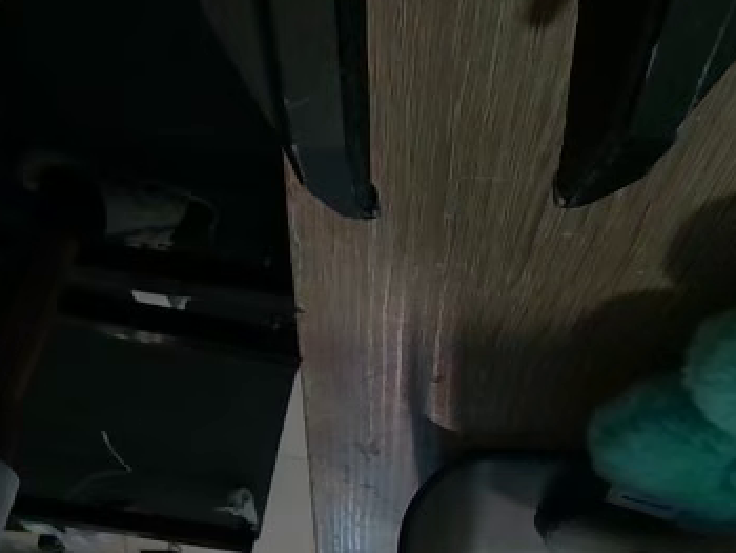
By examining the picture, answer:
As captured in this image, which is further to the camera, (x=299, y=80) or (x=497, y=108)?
(x=497, y=108)

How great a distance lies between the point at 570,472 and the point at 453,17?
0.129 meters

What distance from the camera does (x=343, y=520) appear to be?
11.32 inches

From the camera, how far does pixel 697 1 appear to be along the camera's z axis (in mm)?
71

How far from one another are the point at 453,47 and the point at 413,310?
0.074 metres

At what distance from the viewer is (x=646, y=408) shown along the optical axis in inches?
7.04

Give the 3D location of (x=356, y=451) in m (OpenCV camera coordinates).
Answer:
(-0.003, 0.052, 0.250)

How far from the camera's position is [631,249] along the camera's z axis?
0.564ft

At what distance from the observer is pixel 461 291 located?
188 mm

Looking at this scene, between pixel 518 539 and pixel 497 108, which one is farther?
pixel 518 539

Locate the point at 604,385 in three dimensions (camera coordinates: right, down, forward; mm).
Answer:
(60, 28, 211)

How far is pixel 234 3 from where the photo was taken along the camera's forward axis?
71 mm

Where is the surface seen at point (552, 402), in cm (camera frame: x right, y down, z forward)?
(4.9, 3.3, 21.9)

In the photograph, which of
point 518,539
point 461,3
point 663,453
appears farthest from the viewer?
point 518,539

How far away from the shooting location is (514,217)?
16.8 cm

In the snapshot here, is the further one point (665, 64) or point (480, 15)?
point (480, 15)

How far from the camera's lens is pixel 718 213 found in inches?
6.39

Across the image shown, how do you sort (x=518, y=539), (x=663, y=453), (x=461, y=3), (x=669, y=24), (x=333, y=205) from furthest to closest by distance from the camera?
1. (x=518, y=539)
2. (x=663, y=453)
3. (x=461, y=3)
4. (x=333, y=205)
5. (x=669, y=24)

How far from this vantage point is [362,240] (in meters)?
0.178

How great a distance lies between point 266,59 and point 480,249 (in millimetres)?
106

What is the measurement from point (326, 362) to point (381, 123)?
8.3 centimetres

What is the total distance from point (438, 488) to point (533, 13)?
0.440 ft

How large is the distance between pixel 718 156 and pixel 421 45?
6.0cm
